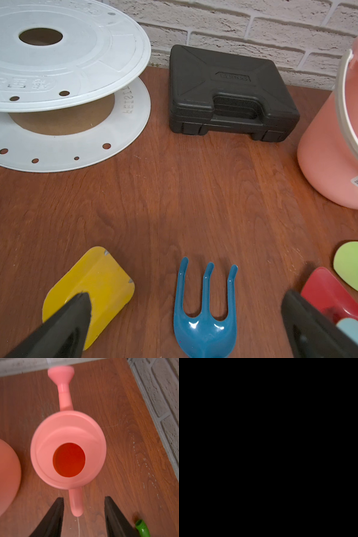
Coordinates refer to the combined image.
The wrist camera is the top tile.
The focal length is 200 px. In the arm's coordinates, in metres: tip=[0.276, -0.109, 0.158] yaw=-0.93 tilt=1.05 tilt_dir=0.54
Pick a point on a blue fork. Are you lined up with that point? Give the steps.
Blue fork: pixel (203, 326)
Where the gripper would land if lowered straight down: (162, 311)
Gap right in the image ≈ 0.046 m
Gap up in the image ≈ -0.013 m
Image right, in the arm's axes = (cos(yaw), sin(yaw)) = (cos(-0.93), sin(-0.93)) = (0.598, -0.802)
Image up, in the arm's axes = (-sin(yaw), cos(yaw)) = (0.802, 0.598)
Move = gap right × image right + gap up × image up = 0.046 × (0.598, -0.802) + (-0.013) × (0.802, 0.598) = (0.017, -0.045) m
Goal = tip + move = (0.276, -0.109) + (0.017, -0.045) = (0.293, -0.154) m
Length of the move = √(0.017² + (-0.045)²) = 0.048 m
Lined up (within 0.02 m)? 0.048 ≥ 0.02, so no
